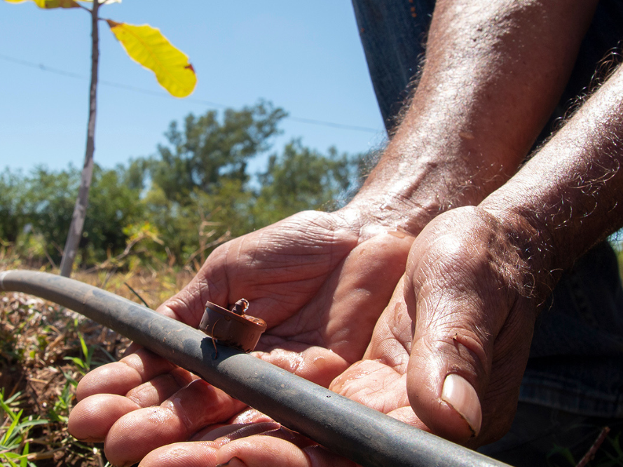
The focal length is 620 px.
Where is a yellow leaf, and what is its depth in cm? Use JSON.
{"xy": [158, 56], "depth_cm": 41.5}
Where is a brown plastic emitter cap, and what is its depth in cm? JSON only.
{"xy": [233, 325], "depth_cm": 24.0}
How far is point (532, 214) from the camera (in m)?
0.262
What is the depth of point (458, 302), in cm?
21.9
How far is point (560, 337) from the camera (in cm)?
37.8
